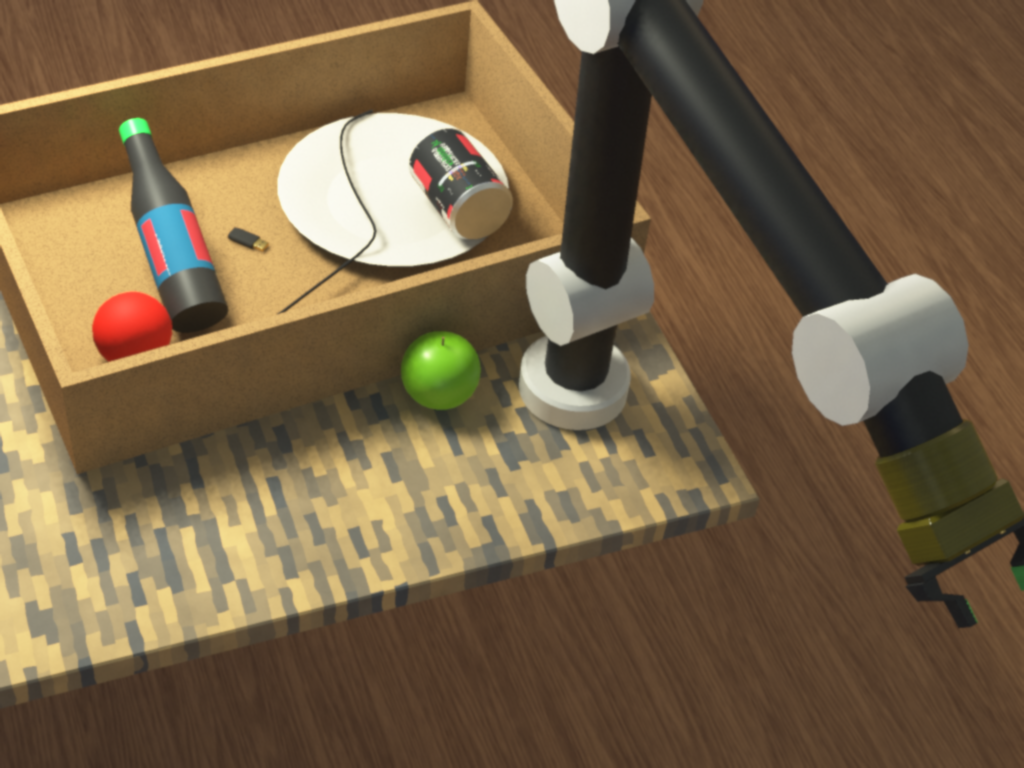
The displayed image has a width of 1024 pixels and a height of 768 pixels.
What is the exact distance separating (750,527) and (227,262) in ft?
3.264

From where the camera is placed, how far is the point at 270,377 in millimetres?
1545

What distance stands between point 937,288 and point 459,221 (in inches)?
26.25

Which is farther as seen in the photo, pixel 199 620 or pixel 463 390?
pixel 463 390

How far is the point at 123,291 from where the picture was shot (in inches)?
65.92

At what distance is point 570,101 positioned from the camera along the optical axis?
9.961ft

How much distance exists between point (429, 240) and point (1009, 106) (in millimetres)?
1776

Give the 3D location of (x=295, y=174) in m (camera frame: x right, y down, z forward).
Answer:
(-0.238, -0.230, 1.793)

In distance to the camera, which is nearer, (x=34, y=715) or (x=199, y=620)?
(x=199, y=620)

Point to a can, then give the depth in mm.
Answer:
[460, 184], 1693 mm

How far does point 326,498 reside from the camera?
1520 mm

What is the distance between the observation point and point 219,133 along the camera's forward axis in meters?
1.817

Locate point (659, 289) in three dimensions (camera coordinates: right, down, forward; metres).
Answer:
(0.245, -0.157, 2.715)

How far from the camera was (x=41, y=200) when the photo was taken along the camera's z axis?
1.756m

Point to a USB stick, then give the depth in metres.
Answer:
[247, 239], 1.729 metres

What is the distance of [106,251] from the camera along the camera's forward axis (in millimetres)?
1712

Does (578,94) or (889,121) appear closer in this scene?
(578,94)

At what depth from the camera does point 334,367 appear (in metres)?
1.578

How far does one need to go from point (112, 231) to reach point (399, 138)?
1.123 ft
